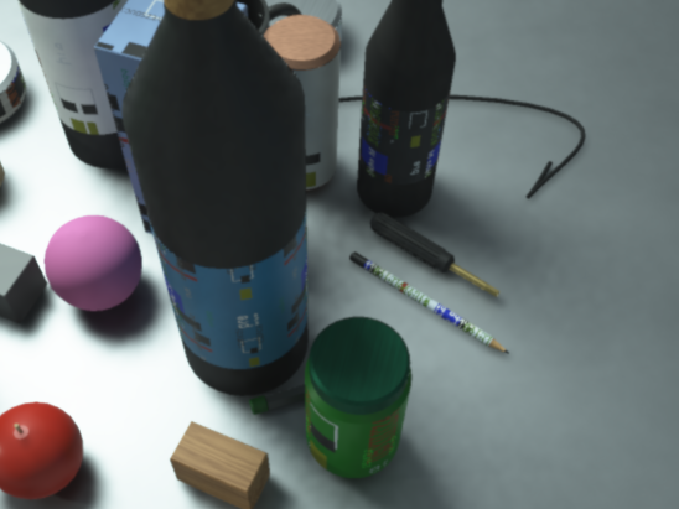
Q: From the camera's viewpoint, is the block at (221, 466) closer in than the screwdriver at (423, 249)? Yes or no?
A: Yes.
Q: quick q: the cube at (4, 280) under 30 cm from the cam? Yes or no?
A: No.
Q: Tell me how far into the scene point (288, 197) sits, measured from the camera. Give it in centimeters.
A: 44.0 cm.
Q: Find the difference in distance from the camera, point (50, 76) versus the bottle at (223, 177). Give it in centimeters.
A: 22.9 cm.
Q: What distance is point (582, 16) from the camera at, in centimeters?
A: 81.5 cm.
Q: What's the camera's distance to point (508, 105), in centimeters?
A: 74.8 cm.
Q: How far into the scene is point (559, 129), counting from the camera, in centimeters?
A: 73.4 cm.
Q: Point (330, 78) is how far from the camera, in centimeters?
A: 60.1 cm.
